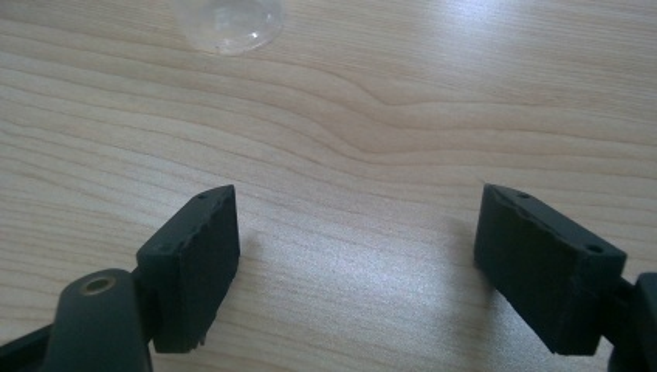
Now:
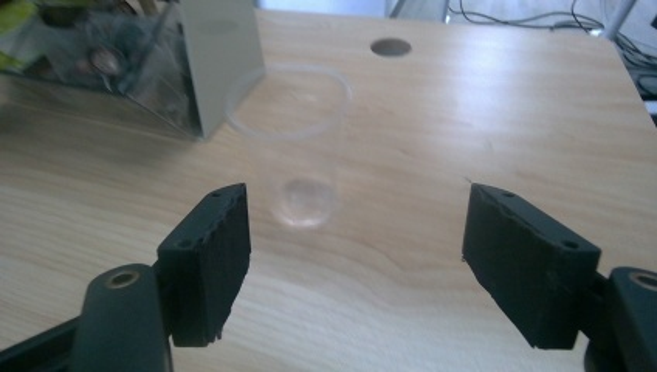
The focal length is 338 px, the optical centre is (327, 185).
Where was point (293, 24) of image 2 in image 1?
out of view
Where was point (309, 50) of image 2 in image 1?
out of view
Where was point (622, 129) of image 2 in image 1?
out of view
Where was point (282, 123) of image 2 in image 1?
out of view
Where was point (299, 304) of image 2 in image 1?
[216, 154]
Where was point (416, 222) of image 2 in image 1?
[406, 42]
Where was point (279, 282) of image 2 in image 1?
[186, 125]
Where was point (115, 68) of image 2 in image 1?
out of view
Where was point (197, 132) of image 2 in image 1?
out of view
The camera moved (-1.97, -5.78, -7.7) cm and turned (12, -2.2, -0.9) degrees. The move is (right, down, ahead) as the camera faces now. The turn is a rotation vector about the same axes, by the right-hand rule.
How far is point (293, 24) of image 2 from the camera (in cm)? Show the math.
In image 1: out of view, so can't triangulate
Estimated depth ≈ 47.3 cm
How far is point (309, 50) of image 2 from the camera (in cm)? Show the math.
In image 1: out of view, so can't triangulate
Estimated depth ≈ 41.8 cm
